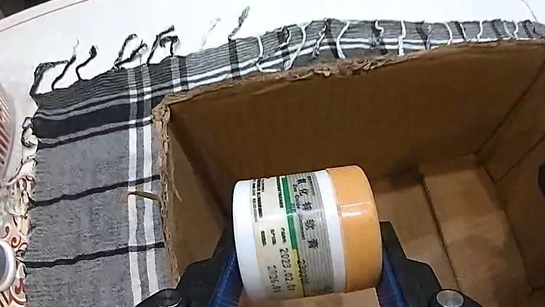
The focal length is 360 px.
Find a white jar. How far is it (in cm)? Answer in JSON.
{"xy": [306, 233], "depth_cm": 9.1}
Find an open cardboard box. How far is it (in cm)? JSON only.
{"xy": [372, 99], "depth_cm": 18.7}
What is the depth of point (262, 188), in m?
0.100
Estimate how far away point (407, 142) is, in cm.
24.2
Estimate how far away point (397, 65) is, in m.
0.167
